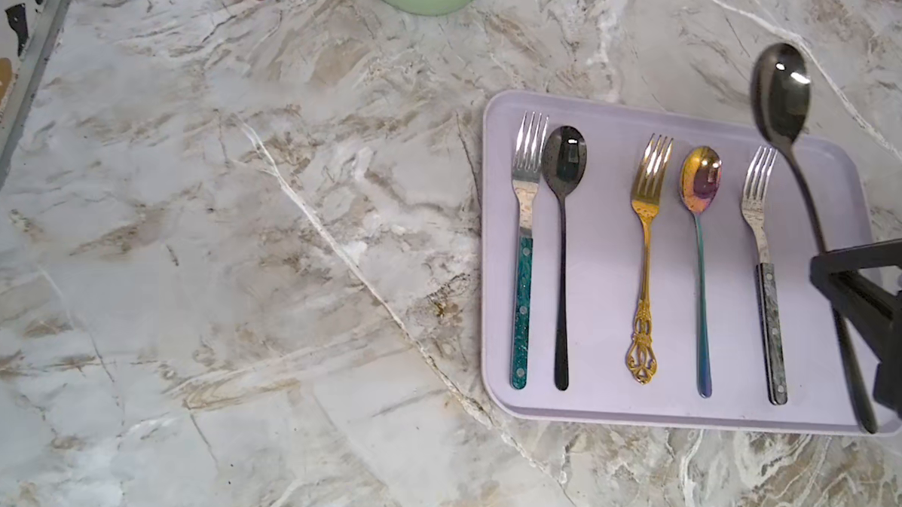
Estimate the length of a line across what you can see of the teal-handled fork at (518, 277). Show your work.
Actual span ≈ 22.3 cm
Opposite edges: (510, 381), (532, 111)
Span in the image = √((532 - 510)² + (381 - 111)²) = 271 px
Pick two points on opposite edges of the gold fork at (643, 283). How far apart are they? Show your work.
Actual span ≈ 20.2 cm
Opposite edges: (637, 380), (654, 136)
Span in the image = √((654 - 637)² + (380 - 136)²) = 245 px
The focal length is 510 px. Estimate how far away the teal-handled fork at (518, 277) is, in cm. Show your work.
Distance = focal length · actual span / span in the image = 510 · 22.3 / 271 = 42.0 cm
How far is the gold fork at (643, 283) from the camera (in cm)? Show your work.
Distance = focal length · actual span / span in the image = 510 · 20.2 / 245 = 42.0 cm
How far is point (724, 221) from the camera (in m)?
0.46
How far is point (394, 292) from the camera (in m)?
0.39
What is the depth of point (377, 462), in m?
0.35
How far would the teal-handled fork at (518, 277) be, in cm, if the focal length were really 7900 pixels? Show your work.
Distance = focal length · actual span / span in the image = 7900 · 22.3 / 271 = 650.1 cm
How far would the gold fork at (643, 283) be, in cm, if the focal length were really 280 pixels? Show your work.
Distance = focal length · actual span / span in the image = 280 · 20.2 / 245 = 23.1 cm
